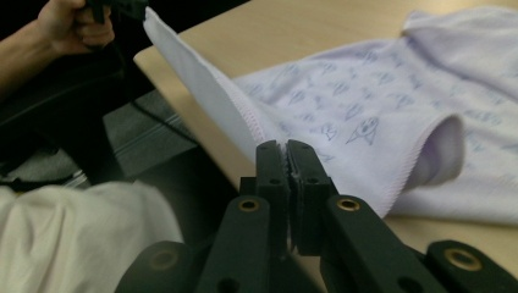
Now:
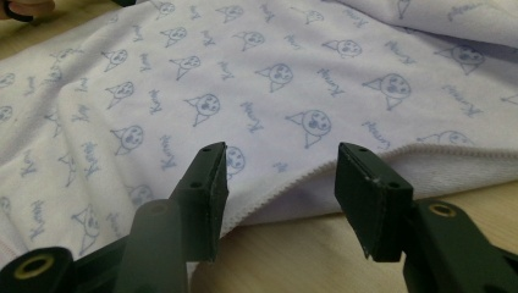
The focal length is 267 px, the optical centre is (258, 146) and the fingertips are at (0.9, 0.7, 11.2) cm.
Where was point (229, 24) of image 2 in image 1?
[383, 85]
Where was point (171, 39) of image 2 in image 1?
[337, 90]
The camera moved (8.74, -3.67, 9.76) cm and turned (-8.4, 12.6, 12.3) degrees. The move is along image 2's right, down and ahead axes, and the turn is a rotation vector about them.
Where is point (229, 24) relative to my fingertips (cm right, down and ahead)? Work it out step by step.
In image 1: (383, 85)
Lens distortion: small
With the camera's turn undone = (383, 85) rotated by (8.4, -12.6, -12.3) degrees = (303, 29)
Shift in x = 303 - 229 = 74 px
Pixels from centre = 303 - 258 = 45 px
Depth = (focal length × move right - pixels from centre × move ahead) / shift = (267 × 8.74 - 45 × 9.76) / 74 = (2333.58 - 439.2) / 74 = 1894.38 / 74 = 25.6 cm
Right of the camera ≈ -2.8 cm
Down from the camera ≈ -11.8 cm
From the fingertips = (right, down, depth) - fingertips = (-2.8, -11.8, 25.6) - (0.9, 0.7, 11.2) = (-3.7, -12.5, 14.4) cm
Between the fingers? no
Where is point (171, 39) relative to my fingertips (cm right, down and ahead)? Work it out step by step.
In image 1: (337, 90)
Lens distortion: small
With the camera's turn undone = (337, 90) rotated by (8.4, -12.6, -12.3) degrees = (261, 41)
Shift in x = 261 - 171 = 90 px
Pixels from centre = 261 - 258 = 3 px
Depth = (focal length × move right - pixels from centre × move ahead) / shift = (267 × 8.74 - 3 × 9.76) / 90 = (2333.58 - 29.28) / 90 = 2304.3 / 90 = 25.6 cm
Right of the camera = (x - centre x) × depth / focal length = (171 - 258) × 25.6 / 267 = -8.3 cm
Down from the camera = (y - centre y) × depth / focal length = (39 - 146) × 25.6 / 267 = -10.3 cm
From the fingertips = (right, down, depth) - fingertips = (-8.3, -10.3, 25.6) - (0.9, 0.7, 11.2) = (-9.2, -11.0, 14.4) cm
Between the fingers? no
